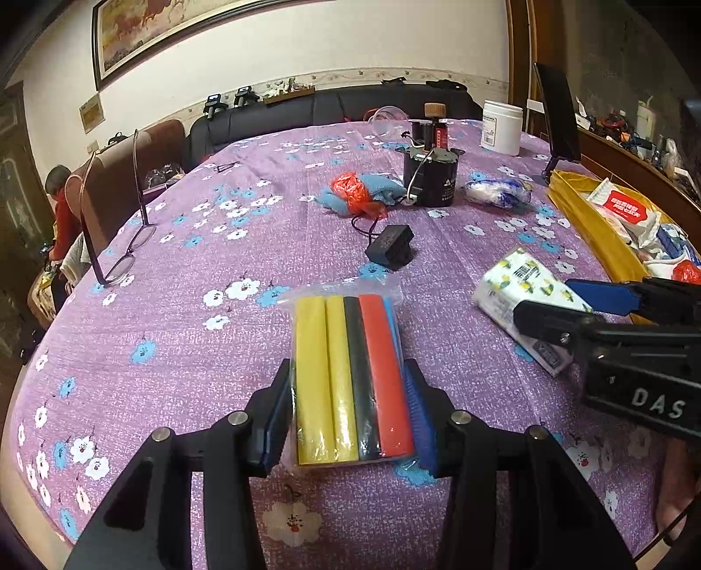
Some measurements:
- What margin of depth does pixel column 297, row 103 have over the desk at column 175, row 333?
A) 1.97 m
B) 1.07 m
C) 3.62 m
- B)
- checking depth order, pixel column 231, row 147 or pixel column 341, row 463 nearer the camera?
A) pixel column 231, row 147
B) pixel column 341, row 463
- B)
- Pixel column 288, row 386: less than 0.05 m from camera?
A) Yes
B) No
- B)
